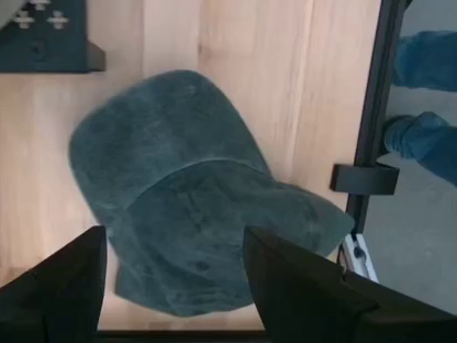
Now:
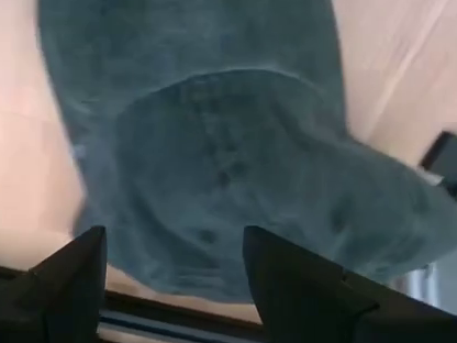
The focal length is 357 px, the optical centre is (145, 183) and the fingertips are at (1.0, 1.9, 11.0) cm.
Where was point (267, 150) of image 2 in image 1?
[216, 206]
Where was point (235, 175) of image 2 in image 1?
[204, 224]
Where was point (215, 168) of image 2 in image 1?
[193, 223]
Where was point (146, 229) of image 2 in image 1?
[162, 269]
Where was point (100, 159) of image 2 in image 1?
[124, 234]
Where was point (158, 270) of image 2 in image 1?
[177, 296]
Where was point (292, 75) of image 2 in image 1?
[224, 158]
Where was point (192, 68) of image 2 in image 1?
[167, 170]
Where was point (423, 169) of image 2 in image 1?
[331, 191]
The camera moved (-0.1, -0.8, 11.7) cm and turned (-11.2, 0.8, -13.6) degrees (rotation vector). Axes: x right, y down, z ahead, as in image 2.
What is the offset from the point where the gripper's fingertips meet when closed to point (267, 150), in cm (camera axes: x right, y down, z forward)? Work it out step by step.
Same point in image 1: (216, 206)
Lens distortion: small
Without the rotation = (216, 206) rotated by (11.2, -0.8, 13.6) degrees = (212, 152)
Shift in x = 212 - 267 = -55 px
Pixels from centre = 212 - 145 = 67 px
Depth = (focal length * move right - pixels from centre * move ahead) / shift = (357 * (-0.1) - 67 * 11.7) / (-55) = (-35.7 - 783.9) / (-55) = -819.6 / (-55) = 14.9 cm
Right of the camera = (x - centre x) * depth / focal length = (267 - 145) * 14.9 / 357 = 5.1 cm
Down from the camera = (y - centre y) * depth / focal length = (150 - 183) * 14.9 / 357 = -1.4 cm
From the fingertips = (right, down, depth) - fingertips = (5.1, -1.4, 14.9) - (1.0, 1.9, 11.0) = (4.1, -3.3, 3.9) cm
If I closed now, would that point be between the fingertips? no
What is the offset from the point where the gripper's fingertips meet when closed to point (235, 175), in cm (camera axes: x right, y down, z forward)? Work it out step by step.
Same point in image 1: (204, 224)
Lens distortion: small
Without the rotation = (204, 224) rotated by (11.2, -0.8, 13.6) degrees = (196, 167)
Shift in x = 196 - 235 = -39 px
Pixels from centre = 196 - 145 = 51 px
Depth = (focal length * move right - pixels from centre * move ahead) / shift = (357 * (-0.1) - 51 * 11.7) / (-39) = (-35.7 - 596.7) / (-39) = -632.4 / (-39) = 16.2 cm
Right of the camera = (x - centre x) * depth / focal length = (235 - 145) * 16.2 / 357 = 4.1 cm
Down from the camera = (y - centre y) * depth / focal length = (175 - 183) * 16.2 / 357 = -0.4 cm
From the fingertips = (right, down, depth) - fingertips = (4.1, -0.4, 16.2) - (1.0, 1.9, 11.0) = (3.1, -2.3, 5.2) cm
If I closed now, would that point be between the fingertips? no
